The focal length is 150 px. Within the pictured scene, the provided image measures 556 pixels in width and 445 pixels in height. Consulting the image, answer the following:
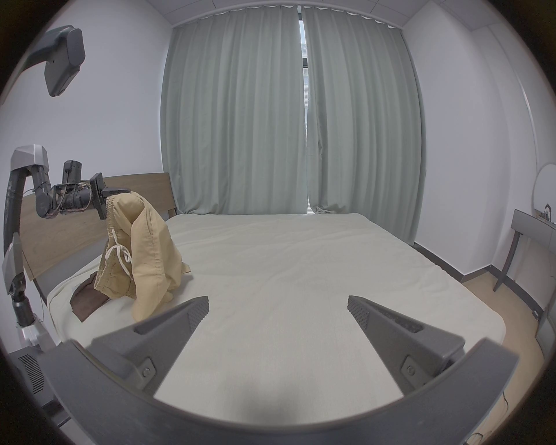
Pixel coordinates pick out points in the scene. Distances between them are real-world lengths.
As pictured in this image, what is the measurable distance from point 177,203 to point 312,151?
1485mm

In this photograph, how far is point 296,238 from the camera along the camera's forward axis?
35.02 inches

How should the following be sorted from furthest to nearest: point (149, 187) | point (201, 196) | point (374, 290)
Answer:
point (201, 196)
point (149, 187)
point (374, 290)

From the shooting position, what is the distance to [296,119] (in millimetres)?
1195

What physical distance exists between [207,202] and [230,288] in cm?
120.8

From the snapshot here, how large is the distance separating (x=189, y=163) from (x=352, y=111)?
5.517 feet

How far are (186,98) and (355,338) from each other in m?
2.080

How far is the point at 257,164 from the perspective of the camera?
1.344 meters

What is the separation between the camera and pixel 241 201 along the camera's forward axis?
1485mm

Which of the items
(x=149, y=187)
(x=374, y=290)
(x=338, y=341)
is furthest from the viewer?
(x=149, y=187)

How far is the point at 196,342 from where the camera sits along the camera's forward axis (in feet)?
0.938

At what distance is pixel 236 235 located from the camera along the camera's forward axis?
960 mm

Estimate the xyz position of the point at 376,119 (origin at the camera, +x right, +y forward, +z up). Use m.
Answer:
(0.970, 1.124, 1.015)

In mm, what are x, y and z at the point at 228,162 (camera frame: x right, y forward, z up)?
(-477, 1370, 584)

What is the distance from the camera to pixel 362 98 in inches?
41.64

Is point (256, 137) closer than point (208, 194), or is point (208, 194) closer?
point (256, 137)

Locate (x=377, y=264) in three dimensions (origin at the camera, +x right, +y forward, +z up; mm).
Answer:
(446, 585, -188)

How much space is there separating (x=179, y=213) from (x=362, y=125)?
2095 mm

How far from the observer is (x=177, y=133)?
122.6 cm

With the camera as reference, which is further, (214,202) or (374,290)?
(214,202)

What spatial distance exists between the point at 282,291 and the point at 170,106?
193.3 cm

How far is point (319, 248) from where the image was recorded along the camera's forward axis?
764 mm

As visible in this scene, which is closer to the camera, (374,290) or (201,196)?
(374,290)
